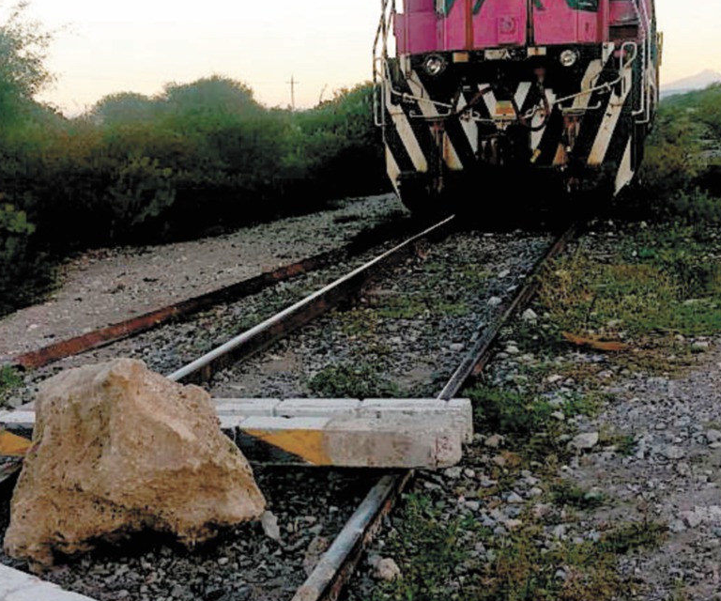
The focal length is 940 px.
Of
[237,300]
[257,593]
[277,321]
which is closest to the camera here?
[257,593]

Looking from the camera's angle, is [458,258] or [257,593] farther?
[458,258]

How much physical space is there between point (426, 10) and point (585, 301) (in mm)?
4664

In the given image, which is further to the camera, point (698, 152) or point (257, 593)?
point (698, 152)

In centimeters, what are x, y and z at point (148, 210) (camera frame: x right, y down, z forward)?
(-249, -106, 1116)

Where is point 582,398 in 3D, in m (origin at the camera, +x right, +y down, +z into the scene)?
(1.15, 0.51, 4.85)

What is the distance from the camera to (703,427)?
4340 mm

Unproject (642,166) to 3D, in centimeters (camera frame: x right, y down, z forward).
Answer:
(367, -174, 1213)

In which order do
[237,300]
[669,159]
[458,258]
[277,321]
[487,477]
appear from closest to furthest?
[487,477]
[277,321]
[237,300]
[458,258]
[669,159]

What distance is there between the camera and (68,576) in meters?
3.22

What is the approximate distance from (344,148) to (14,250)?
26.4 feet

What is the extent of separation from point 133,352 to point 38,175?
542cm

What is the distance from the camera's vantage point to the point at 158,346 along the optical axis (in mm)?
6327

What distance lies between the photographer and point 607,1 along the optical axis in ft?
30.3

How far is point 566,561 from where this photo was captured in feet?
10.3

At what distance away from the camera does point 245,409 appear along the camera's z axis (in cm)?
422

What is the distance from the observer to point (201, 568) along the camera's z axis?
3.24 metres

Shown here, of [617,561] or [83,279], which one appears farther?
[83,279]

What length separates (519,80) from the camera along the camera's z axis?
31.1 ft

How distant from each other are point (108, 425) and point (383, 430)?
1043 mm

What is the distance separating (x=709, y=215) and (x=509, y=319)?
17.4 ft

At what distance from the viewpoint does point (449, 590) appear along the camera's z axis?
9.86ft

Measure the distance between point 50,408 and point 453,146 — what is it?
703cm
